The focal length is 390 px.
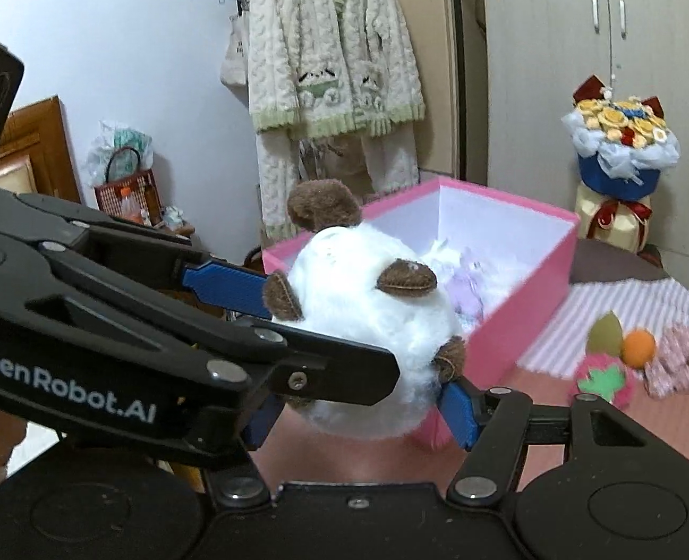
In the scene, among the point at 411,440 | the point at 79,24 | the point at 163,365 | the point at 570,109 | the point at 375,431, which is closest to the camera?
the point at 163,365

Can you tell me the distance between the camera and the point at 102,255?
0.419ft

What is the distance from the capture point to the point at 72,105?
3.489 feet

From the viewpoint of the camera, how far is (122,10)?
1.015 m

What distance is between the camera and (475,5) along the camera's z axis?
106.0 cm

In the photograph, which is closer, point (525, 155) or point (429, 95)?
point (525, 155)

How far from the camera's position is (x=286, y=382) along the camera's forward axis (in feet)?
0.313

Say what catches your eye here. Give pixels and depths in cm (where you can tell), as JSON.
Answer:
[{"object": "pink scrunchie", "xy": [686, 361], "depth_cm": 26.9}, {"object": "small purple plush", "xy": [466, 288], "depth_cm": 42.2}, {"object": "pink strawberry plush", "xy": [604, 381], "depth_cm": 27.6}, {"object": "reddish bed cover", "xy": [671, 439]}, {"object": "orange ball", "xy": [637, 345], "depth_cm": 31.2}]

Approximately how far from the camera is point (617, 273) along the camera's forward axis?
1.560ft

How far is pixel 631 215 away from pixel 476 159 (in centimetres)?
66.4

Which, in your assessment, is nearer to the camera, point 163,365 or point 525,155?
point 163,365

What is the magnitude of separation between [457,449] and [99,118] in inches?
58.89

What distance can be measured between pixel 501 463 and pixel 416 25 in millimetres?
1381

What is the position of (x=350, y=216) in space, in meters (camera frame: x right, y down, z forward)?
(0.002, -0.026, 0.161)

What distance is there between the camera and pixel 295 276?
0.136m

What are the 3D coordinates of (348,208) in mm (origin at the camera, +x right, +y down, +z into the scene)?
(1, -29, 161)

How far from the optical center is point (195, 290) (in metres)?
0.157

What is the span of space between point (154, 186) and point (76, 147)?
352 millimetres
